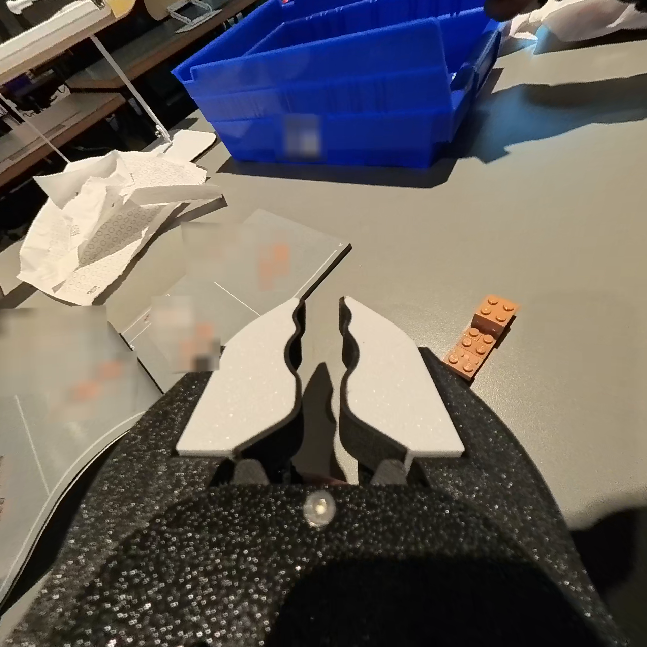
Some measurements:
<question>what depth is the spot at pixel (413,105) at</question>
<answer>I'd say 21.1 centimetres.</answer>
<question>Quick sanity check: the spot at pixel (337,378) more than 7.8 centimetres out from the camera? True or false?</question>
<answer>True.</answer>
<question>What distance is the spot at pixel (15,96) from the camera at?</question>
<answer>I'd estimate 248.6 centimetres.</answer>
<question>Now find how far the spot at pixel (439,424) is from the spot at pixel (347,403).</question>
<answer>roughly 2.4 centimetres</answer>
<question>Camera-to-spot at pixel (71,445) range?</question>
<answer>Somewhere near 15.1 centimetres.</answer>
